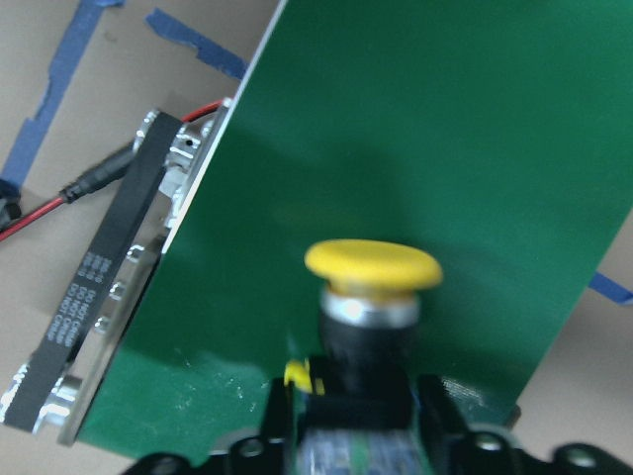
how do i move the hand so it points straight at the yellow button, left/right and up/down
A rough figure will do. Don't use digits.
right one centimetre, up five centimetres
What's the camera depth reading for the yellow button? A rough figure will do. Don't use digits.
fourteen centimetres
